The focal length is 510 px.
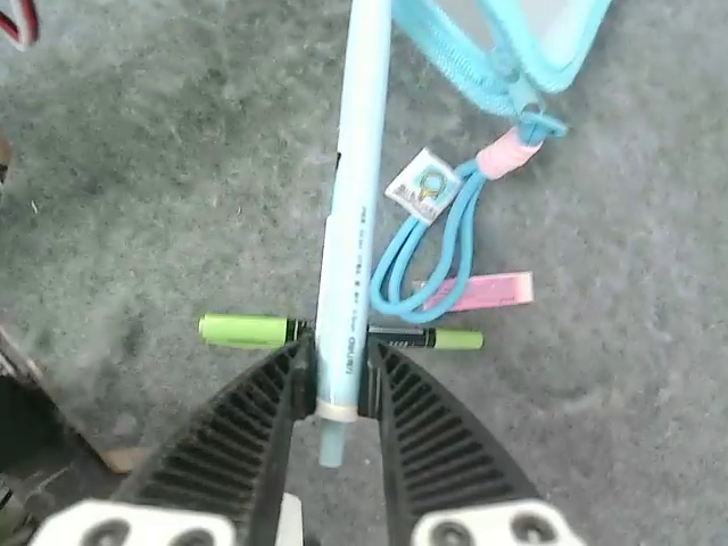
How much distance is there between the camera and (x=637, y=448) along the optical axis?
0.283 meters

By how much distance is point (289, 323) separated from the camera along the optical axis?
0.814ft

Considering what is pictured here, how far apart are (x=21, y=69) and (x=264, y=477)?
0.241 meters

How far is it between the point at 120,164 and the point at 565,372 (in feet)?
0.812

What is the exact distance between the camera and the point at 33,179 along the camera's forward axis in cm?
23.6

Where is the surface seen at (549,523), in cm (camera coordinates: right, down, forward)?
(2.5, 3.6, 7.4)

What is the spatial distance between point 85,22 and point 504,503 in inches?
10.51

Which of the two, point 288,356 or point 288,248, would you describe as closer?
point 288,356

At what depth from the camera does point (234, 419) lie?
10.0cm

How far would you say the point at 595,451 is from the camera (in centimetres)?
28.0

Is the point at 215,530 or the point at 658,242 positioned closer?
the point at 215,530

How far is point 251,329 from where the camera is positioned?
243 mm

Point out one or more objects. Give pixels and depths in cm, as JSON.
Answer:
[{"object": "pen", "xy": [358, 170], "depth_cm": 12.8}]

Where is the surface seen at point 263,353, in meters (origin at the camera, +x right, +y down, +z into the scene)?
(-0.055, 0.040, 0.255)

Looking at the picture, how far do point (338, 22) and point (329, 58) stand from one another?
0.018 metres

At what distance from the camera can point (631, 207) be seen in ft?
0.911

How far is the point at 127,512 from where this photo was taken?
0.072 m
